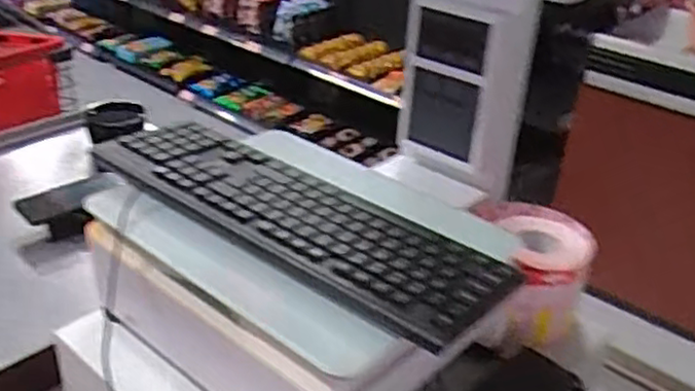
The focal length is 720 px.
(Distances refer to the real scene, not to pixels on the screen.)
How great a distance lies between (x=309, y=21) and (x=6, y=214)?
5.775ft

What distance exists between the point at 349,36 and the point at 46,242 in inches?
69.67

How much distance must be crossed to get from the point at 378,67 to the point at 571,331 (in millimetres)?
1764

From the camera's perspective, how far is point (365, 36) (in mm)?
2601

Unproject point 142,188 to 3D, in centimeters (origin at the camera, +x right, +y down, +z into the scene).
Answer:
(-19.5, -0.6, 68.5)

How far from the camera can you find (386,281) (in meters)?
0.551

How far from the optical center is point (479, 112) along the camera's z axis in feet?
2.450

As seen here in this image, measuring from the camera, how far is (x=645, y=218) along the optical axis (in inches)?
77.02

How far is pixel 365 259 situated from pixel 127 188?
10.33 inches

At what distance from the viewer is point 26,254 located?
3.222ft

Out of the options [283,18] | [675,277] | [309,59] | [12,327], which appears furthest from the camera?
[283,18]

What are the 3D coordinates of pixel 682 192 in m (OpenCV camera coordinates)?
(0.873, -0.007, 1.881)

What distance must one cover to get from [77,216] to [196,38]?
1967mm

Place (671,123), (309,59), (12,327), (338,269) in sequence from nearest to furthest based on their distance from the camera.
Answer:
(338,269) → (12,327) → (671,123) → (309,59)

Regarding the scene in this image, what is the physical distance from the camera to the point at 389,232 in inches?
24.07

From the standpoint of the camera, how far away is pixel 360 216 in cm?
62.7

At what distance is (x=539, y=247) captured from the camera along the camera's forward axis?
0.725m

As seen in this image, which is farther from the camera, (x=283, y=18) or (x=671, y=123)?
(x=283, y=18)

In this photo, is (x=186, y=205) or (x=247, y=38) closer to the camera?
(x=186, y=205)

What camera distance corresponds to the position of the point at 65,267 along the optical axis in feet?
3.129

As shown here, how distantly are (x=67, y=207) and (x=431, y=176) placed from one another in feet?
1.804

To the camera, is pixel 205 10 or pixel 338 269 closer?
pixel 338 269

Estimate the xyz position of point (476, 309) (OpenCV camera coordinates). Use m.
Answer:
(0.093, 0.082, 0.522)
